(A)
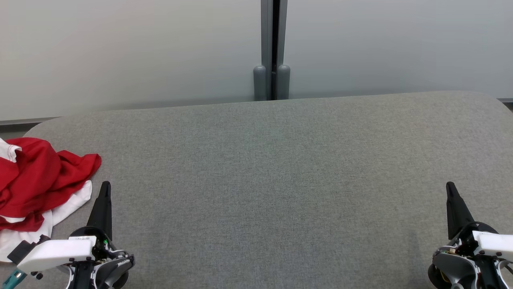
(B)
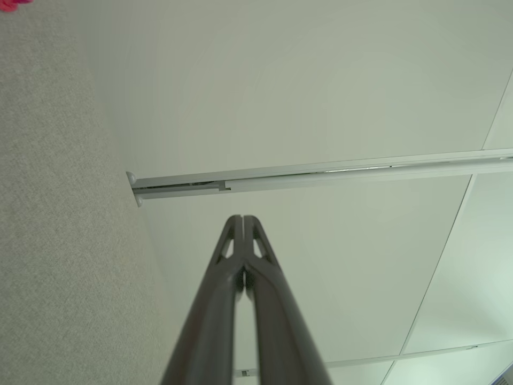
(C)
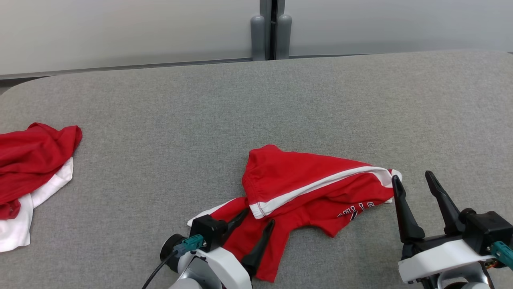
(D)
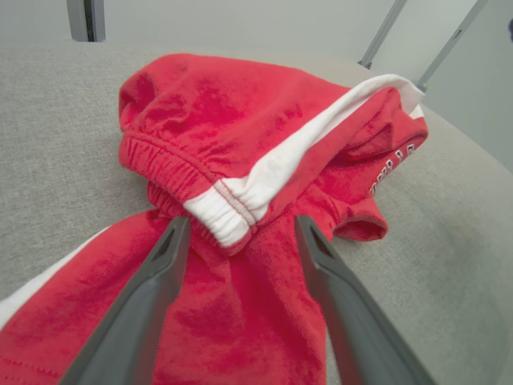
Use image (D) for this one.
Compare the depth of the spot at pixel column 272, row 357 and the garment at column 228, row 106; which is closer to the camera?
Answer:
It's the spot at pixel column 272, row 357.
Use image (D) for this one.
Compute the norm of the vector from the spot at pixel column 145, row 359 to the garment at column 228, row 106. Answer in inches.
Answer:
The distance is about 4 in.
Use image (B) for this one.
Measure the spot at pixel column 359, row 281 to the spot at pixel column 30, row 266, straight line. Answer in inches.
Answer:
I get 41 in.
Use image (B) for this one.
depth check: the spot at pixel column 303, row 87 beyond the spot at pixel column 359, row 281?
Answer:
no
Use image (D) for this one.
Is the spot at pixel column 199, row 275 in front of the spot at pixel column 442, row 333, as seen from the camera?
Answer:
yes
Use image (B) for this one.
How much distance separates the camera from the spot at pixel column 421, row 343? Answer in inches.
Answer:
Its depth is about 50 in.
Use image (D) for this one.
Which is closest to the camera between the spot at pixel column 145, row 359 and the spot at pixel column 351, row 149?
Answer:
the spot at pixel column 145, row 359
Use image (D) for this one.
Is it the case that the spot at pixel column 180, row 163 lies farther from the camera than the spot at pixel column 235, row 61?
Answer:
no
